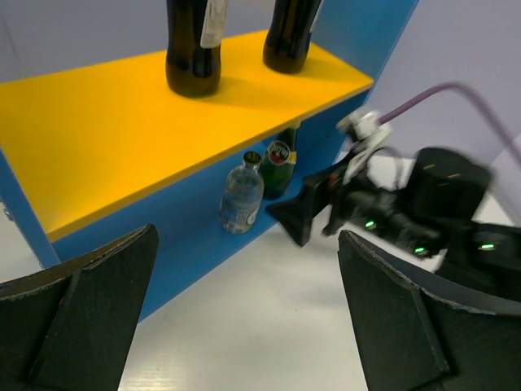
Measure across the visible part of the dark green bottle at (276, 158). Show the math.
True span ≈ 5.7 cm
Edges: (265, 155), (294, 165)
Span in the image = √((294 - 265)² + (165 - 155)²) = 31 px
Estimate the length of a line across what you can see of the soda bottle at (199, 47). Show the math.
True span ≈ 5.6 cm
Edges: (168, 47), (220, 48)
Span in the image = √((220 - 168)² + (48 - 47)²) = 52 px
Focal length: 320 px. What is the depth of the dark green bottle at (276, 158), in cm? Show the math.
Distance from the camera = focal length × true span / span in the image = 320 × 5.7 / 31 = 58.8 cm
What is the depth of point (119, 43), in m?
0.600
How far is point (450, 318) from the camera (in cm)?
6.2
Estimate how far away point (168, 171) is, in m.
0.290
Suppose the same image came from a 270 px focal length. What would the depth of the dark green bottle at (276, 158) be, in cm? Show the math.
Distance from the camera = focal length × true span / span in the image = 270 × 5.7 / 31 = 49.6 cm
